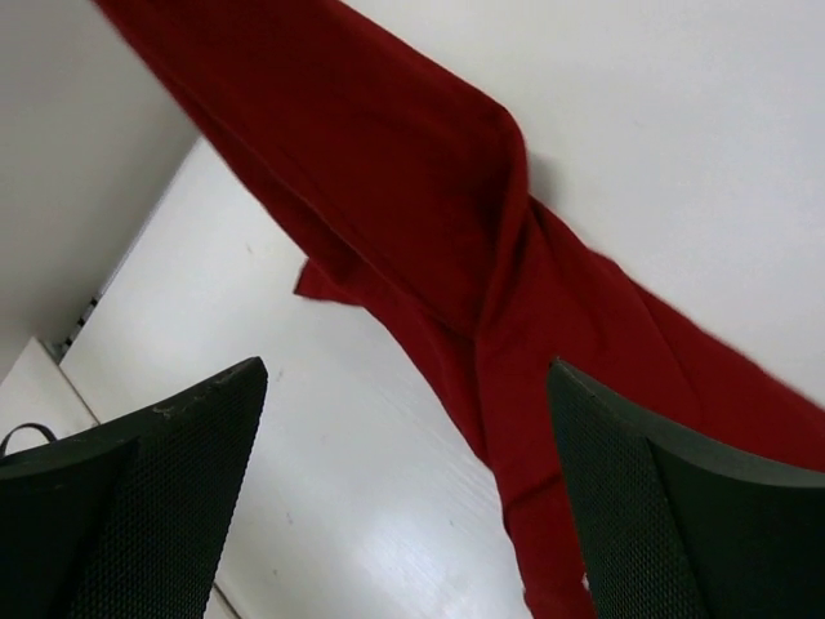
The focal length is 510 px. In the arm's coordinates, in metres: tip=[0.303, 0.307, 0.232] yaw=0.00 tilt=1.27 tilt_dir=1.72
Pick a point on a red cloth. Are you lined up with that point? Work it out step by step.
Red cloth: pixel (388, 167)
Going straight down, the gripper lands at: (562, 442)
Offset right in the picture ≈ -0.063 m
Offset up in the picture ≈ 0.154 m
Picture right, in the arm's axes = (cos(yaw), sin(yaw)) = (cos(0.00), sin(0.00)) = (1.000, 0.000)
Picture up, in the arm's axes = (-sin(yaw), cos(yaw)) = (0.000, 1.000)
Move = offset right × picture right + offset up × picture up = -0.063 × (1.000, 0.000) + 0.154 × (0.000, 1.000) = (-0.063, 0.154) m
Target = tip + move = (0.303, 0.307) + (-0.063, 0.154) = (0.240, 0.461) m
Length of the move = √((-0.063)² + 0.154²) = 0.166 m
Lined up (within 0.02 m)? 0.166 ≥ 0.02, so no
